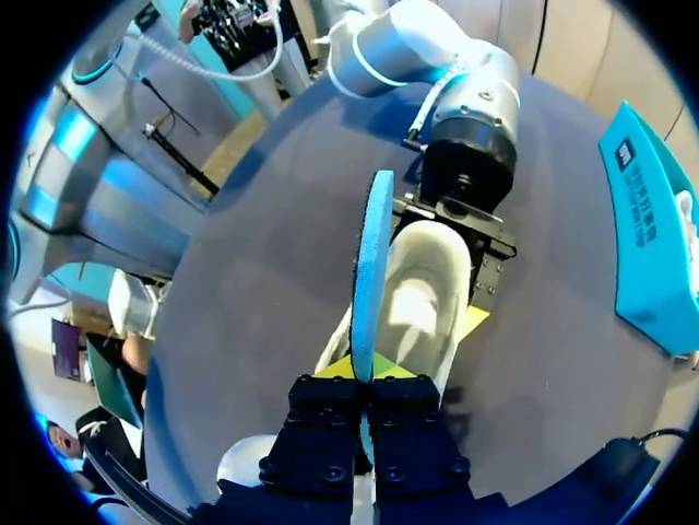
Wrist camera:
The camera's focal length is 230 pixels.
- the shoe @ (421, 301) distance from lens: 5.2 inches
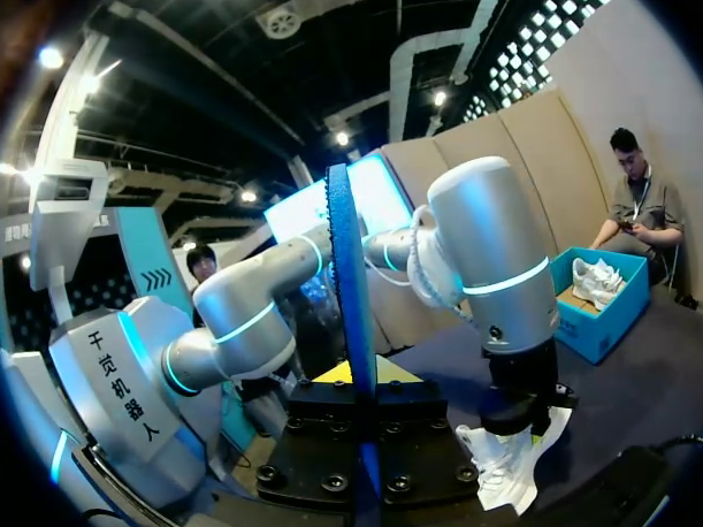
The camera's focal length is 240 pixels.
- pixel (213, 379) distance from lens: 13.8 inches
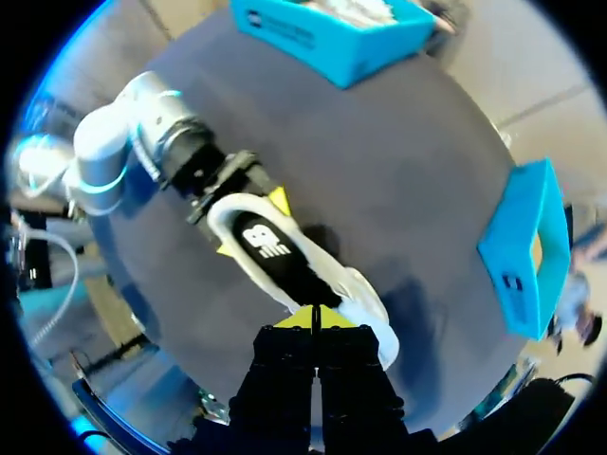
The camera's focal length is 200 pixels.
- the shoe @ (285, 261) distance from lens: 10.1 inches
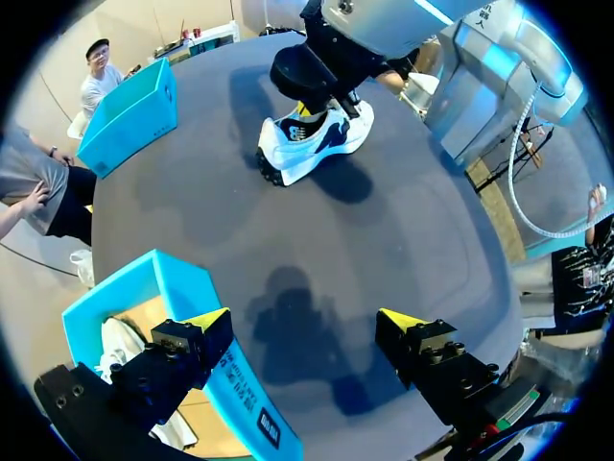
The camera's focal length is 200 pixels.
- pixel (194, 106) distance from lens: 17.4 inches
